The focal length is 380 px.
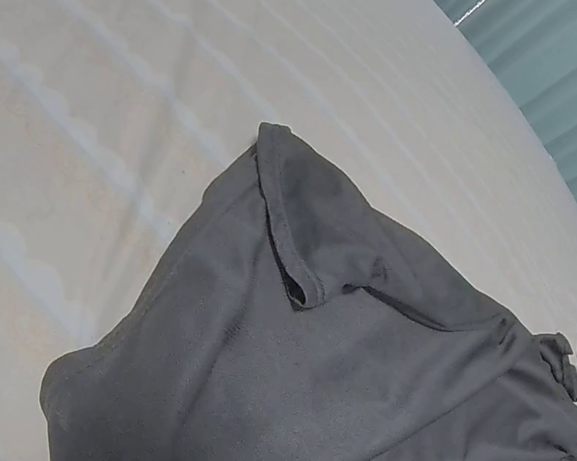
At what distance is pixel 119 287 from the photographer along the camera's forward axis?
183 mm

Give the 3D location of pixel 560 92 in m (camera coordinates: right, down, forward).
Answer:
(1.034, -0.581, 1.299)

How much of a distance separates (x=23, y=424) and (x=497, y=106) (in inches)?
43.16

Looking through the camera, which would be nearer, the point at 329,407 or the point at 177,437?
the point at 177,437

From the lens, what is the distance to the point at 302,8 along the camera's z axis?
482 mm

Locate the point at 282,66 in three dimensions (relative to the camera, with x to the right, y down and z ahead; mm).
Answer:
(-5, -164, 374)

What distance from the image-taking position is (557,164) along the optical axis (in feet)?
4.652

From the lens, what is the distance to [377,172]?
0.378 meters

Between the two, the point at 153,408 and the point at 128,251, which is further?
the point at 128,251

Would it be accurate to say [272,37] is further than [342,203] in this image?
Yes

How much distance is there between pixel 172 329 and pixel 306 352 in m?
0.085

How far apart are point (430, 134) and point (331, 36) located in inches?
7.10

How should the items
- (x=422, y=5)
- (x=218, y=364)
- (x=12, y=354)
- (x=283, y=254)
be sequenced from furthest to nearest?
(x=422, y=5) > (x=283, y=254) > (x=218, y=364) > (x=12, y=354)

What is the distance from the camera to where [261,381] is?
0.650 feet

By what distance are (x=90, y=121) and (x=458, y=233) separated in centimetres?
38.3

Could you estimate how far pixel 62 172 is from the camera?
0.194 m

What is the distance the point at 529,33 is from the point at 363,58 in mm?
1231

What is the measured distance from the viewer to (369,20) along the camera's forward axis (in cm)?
61.7

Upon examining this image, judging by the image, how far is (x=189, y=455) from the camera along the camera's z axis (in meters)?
0.155

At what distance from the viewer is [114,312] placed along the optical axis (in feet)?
0.575

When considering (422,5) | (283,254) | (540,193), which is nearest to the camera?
(283,254)

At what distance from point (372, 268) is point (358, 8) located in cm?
54.3

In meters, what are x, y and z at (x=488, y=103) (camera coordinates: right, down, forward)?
(0.473, -0.321, 0.863)
